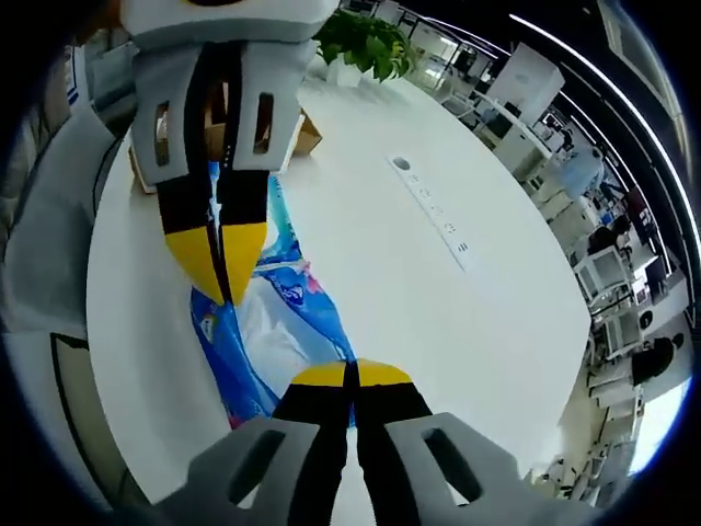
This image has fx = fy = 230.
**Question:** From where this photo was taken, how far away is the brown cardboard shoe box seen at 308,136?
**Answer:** 32.4 centimetres

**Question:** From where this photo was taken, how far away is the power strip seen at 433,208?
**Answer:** 40.2 centimetres

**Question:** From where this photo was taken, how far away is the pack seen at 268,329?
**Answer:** 11.8 centimetres

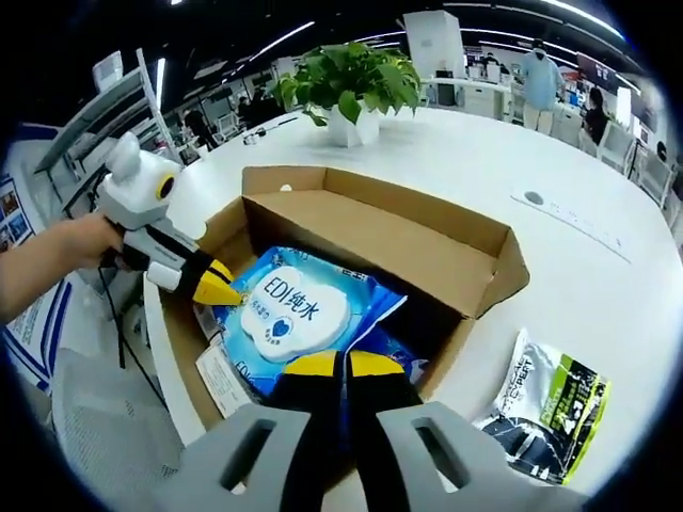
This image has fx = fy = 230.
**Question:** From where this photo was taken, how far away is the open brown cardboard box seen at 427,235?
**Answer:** 23.5 centimetres

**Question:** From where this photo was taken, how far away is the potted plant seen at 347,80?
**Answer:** 39.2 centimetres

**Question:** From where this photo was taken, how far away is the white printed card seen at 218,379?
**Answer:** 13.0 centimetres

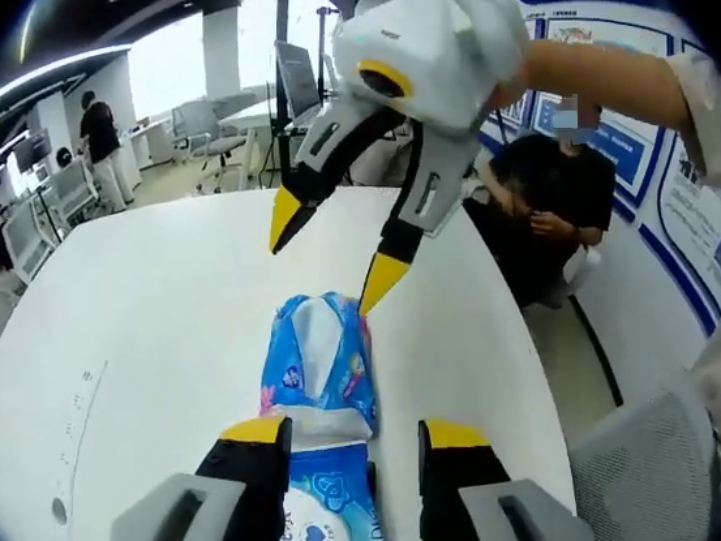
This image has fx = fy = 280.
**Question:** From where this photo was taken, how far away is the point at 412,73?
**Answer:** 9.3 centimetres

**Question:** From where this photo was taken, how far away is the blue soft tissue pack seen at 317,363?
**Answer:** 21.2 centimetres

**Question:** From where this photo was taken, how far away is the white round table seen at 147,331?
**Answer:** 28.3 centimetres

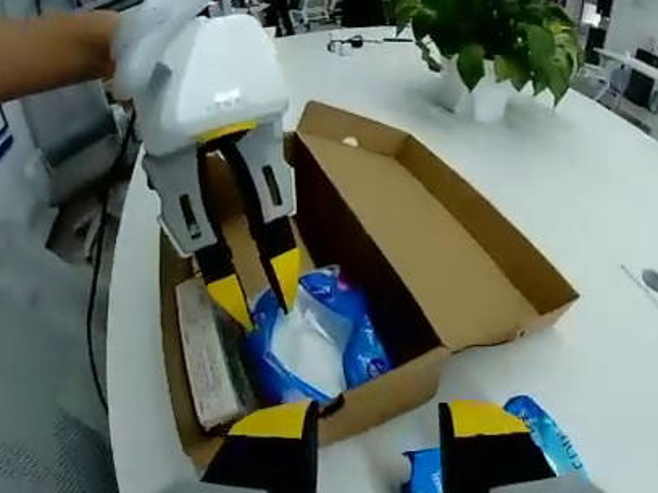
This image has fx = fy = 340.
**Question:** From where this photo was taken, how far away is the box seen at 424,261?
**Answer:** 23.9 centimetres

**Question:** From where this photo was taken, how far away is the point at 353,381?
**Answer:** 20.0 centimetres

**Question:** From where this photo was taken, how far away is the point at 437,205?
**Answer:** 35.9 centimetres

